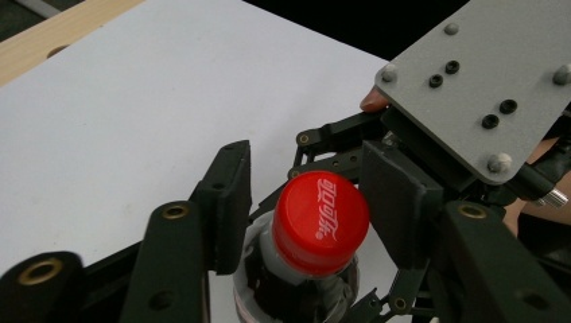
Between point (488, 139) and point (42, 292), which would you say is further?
point (488, 139)

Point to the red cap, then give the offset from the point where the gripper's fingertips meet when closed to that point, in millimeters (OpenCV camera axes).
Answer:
[322,221], offset (1, 16, -24)

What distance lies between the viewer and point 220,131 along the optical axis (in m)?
0.34

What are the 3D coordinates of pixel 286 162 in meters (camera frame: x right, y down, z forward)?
(0.000, 0.000, 0.333)

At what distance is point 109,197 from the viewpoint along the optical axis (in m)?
0.28

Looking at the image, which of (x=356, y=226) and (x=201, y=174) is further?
(x=201, y=174)

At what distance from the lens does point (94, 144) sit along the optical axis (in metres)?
0.30

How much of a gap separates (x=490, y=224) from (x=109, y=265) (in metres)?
0.09

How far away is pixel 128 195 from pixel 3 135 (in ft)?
0.47

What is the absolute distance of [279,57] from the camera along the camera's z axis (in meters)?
0.43

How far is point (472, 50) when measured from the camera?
0.12 meters

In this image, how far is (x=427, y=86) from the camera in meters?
0.12

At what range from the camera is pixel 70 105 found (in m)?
0.32

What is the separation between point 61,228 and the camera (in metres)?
0.26

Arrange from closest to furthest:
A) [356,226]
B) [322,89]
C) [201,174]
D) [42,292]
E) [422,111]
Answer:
[42,292] < [356,226] < [422,111] < [201,174] < [322,89]

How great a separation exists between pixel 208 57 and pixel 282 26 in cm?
14.3

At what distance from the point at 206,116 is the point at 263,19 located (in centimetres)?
22.4

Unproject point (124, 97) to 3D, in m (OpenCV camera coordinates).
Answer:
(-0.189, -0.075, 0.341)
